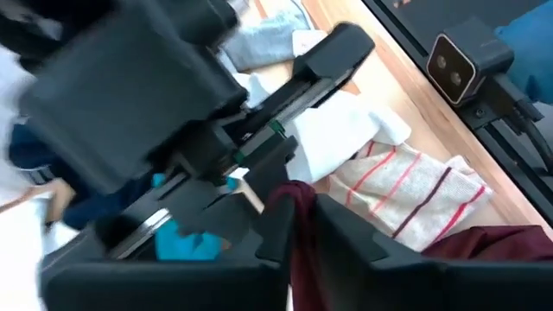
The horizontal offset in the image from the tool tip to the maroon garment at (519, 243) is 13.6 centimetres to the right.
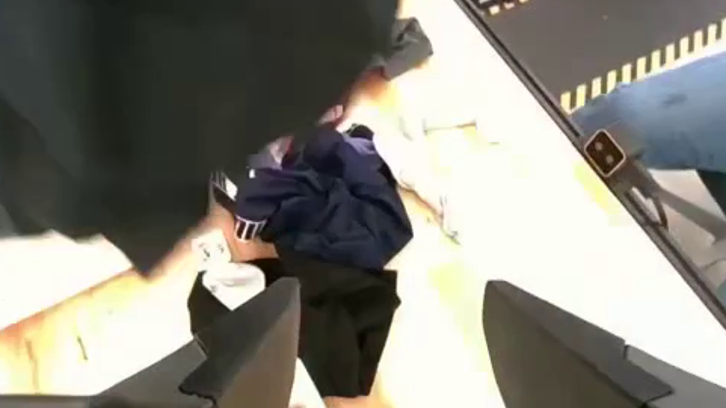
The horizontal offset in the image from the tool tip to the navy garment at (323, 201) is 3.5 centimetres to the left.
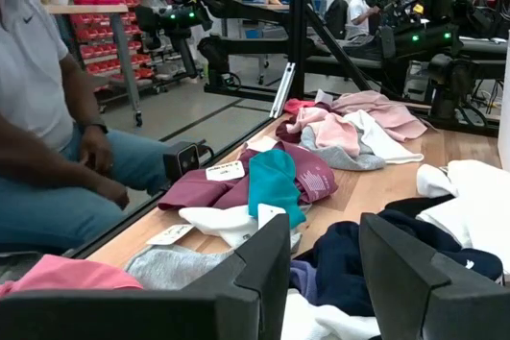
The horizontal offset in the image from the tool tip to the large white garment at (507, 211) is 21.2 centimetres to the right.
